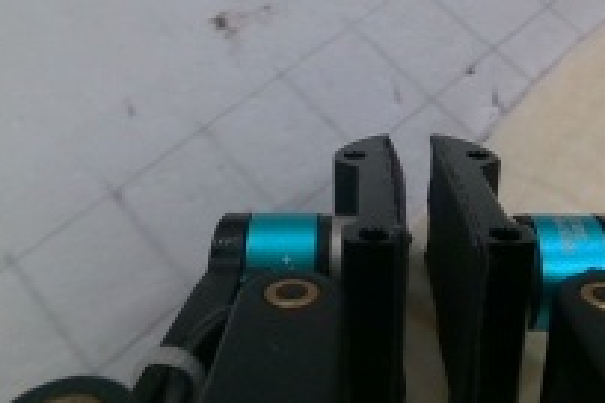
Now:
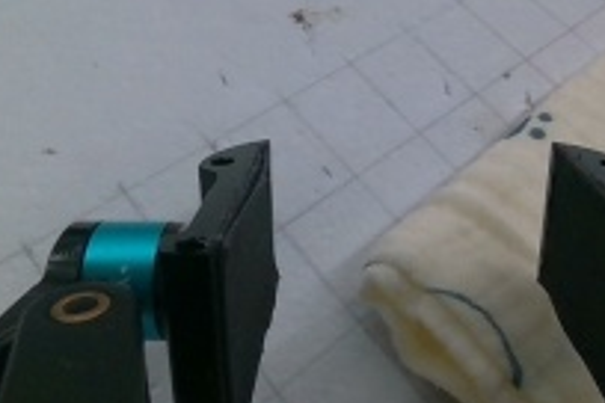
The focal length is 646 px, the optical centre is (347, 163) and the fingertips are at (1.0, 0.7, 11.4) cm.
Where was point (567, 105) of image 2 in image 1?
[543, 105]
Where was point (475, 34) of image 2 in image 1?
[433, 22]
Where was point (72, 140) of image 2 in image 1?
out of view
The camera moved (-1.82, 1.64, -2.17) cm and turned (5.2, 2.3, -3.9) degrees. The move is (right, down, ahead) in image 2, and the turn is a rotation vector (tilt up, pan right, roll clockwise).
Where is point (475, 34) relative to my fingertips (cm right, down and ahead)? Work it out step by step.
In image 1: (433, 22)
Lens distortion: small
With the camera's turn undone = (433, 22) rotated by (-5.2, -2.3, 3.9) degrees = (413, 88)
Disparity in x = 413 - 475 = -62 px
Pixels from centre = 413 - 347 = 66 px
Depth = (focal length * move right - pixels from centre * move ahead) / disparity = (646 * (-1.82) - 66 * (-2.17)) / (-62) = (-1175.72 - (-143.22)) / (-62) = -1032.5 / (-62) = 16.7 cm
Right of the camera = (x - centre x) * depth / focal length = (475 - 347) * 16.7 / 646 = 3.3 cm
Down from the camera = (y - centre y) * depth / focal length = (34 - 163) * 16.7 / 646 = -3.3 cm
Offset = (right, down, depth) - fingertips = (3.3, -3.3, 16.7) - (1.0, 0.7, 11.4) = (2.3, -4.0, 5.3) cm
Between the fingers? no
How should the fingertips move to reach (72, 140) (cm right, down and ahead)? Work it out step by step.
In image 1: out of view, so can't triangulate
Depth by eye ≈ 12.8 cm
Right of the camera = (x - centre x) * depth / focal length = (72 - 347) * 12.8 / 646 = -5.4 cm
Down from the camera = (y - centre y) * depth / focal length = (140 - 163) * 12.8 / 646 = -0.5 cm
Offset = (right, down, depth) - fingertips = (-5.4, -0.5, 12.8) - (1.0, 0.7, 11.4) = (-6.4, -1.2, 1.4) cm
Between the fingers? no
